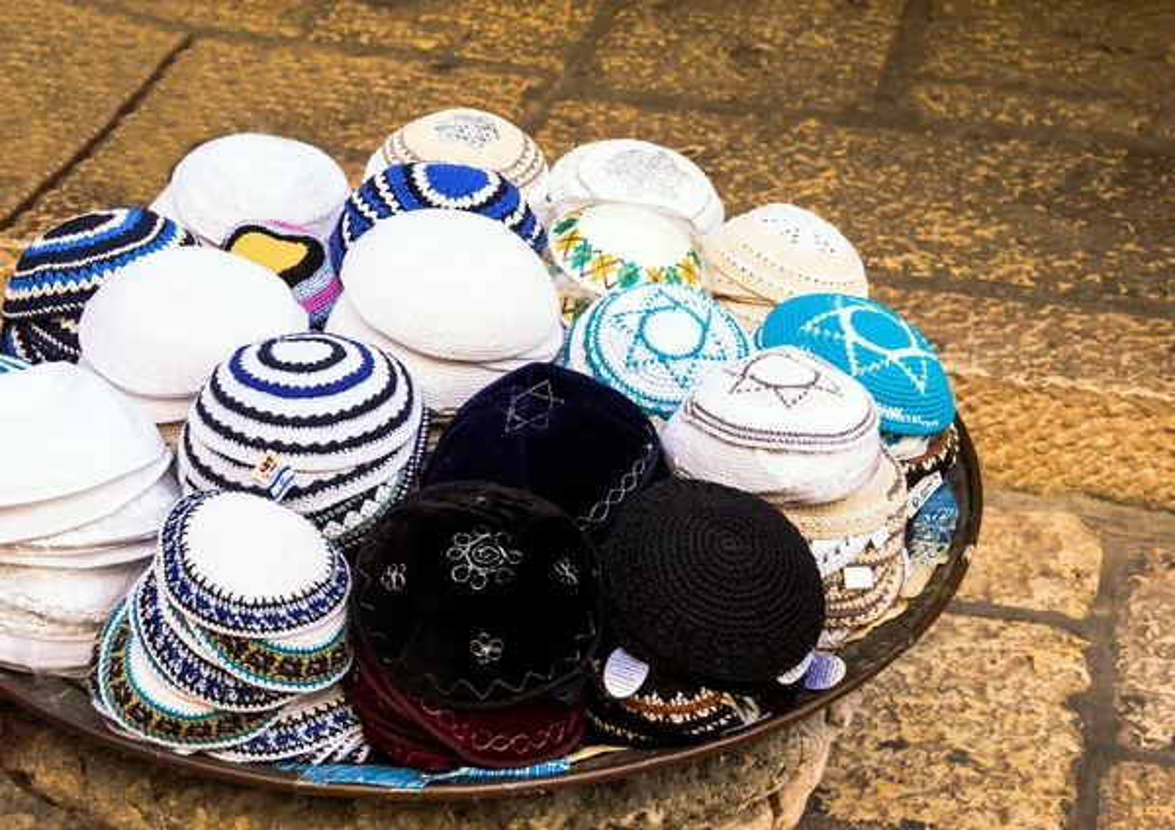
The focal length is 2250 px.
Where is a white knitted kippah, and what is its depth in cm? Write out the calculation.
Position in the image: (181, 322)
Edge pixels: (85, 357), (284, 284)
Span in pixels = √((284 - 85)² + (357 - 284)²) = 212 px
Actual span ≈ 15.7 cm
Distance from the camera = focal length · actual span / span in pixels = 2250 · 15.7 / 212 = 166.6 cm
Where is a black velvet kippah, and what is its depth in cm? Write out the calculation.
Position in the image: (478, 596)
Edge pixels: (357, 578), (602, 613)
Span in pixels = √((602 - 357)² + (613 - 578)²) = 247 px
Actual span ≈ 16.5 cm
Distance from the camera = focal length · actual span / span in pixels = 2250 · 16.5 / 247 = 150.3 cm
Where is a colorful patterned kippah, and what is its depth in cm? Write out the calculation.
Position in the image: (435, 196)
Edge pixels: (343, 206), (525, 200)
Span in pixels = √((525 - 343)² + (206 - 200)²) = 182 px
Actual span ≈ 14.9 cm
Distance from the camera = focal length · actual span / span in pixels = 2250 · 14.9 / 182 = 184.2 cm
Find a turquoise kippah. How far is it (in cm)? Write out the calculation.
Position in the image: (868, 355)
Edge pixels: (784, 302), (954, 412)
Span in pixels = √((954 - 784)² + (412 - 302)²) = 202 px
Actual span ≈ 15.9 cm
Distance from the camera = focal length · actual span / span in pixels = 2250 · 15.9 / 202 = 177.1 cm
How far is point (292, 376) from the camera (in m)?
1.59
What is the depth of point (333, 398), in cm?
158.5
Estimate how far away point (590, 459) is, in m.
1.60
